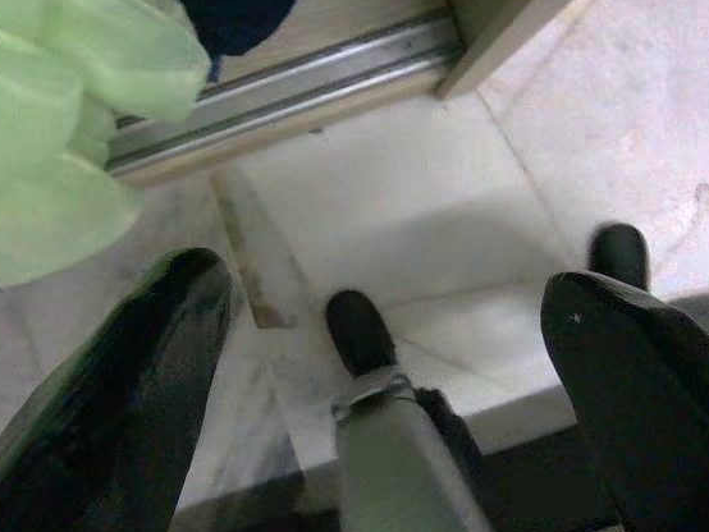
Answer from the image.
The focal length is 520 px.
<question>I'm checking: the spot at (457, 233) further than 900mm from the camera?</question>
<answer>no</answer>
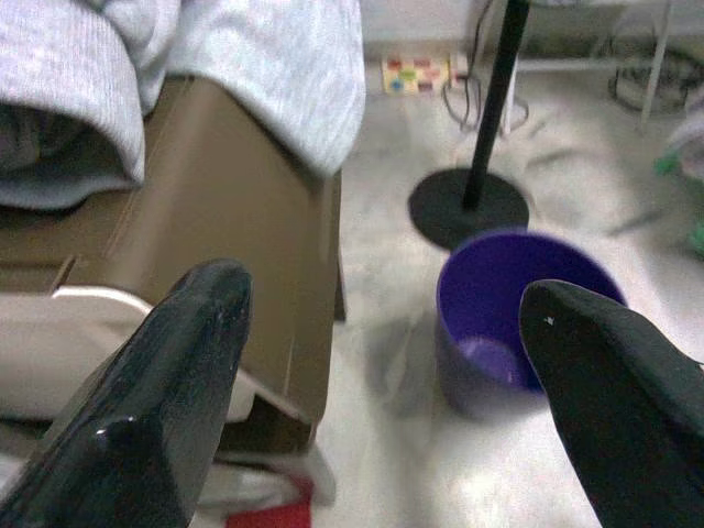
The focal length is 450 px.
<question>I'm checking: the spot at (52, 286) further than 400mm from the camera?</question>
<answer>no</answer>
